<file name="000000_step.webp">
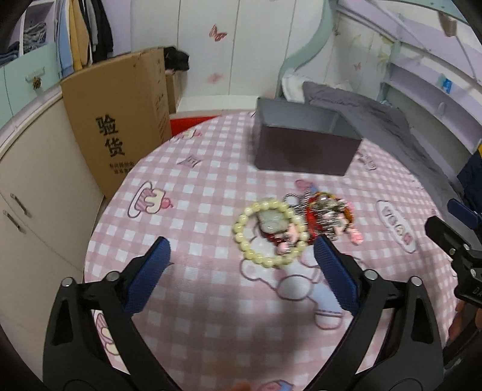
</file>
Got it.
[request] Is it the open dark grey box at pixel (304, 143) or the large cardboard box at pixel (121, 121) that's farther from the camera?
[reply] the large cardboard box
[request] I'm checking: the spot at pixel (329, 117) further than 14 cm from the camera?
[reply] yep
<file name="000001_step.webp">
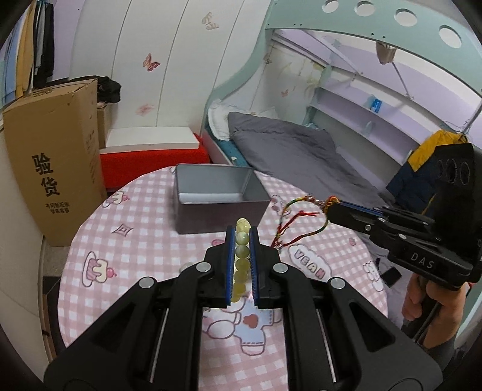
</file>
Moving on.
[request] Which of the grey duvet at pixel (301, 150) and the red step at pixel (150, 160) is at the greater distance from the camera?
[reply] the grey duvet
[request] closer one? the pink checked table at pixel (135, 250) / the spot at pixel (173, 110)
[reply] the pink checked table at pixel (135, 250)
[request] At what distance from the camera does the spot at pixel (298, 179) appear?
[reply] 95.0 cm
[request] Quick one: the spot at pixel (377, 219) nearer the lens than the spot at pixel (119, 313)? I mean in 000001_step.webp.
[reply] nope
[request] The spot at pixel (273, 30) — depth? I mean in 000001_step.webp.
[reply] 108.8 cm
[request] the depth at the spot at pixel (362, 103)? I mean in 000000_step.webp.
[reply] 107.4 cm
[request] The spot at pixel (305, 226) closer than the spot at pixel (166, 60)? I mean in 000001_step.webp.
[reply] yep
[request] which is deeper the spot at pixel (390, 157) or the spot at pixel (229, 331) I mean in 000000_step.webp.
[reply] the spot at pixel (390, 157)
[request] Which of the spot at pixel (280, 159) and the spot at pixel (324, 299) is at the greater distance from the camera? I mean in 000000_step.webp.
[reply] the spot at pixel (280, 159)
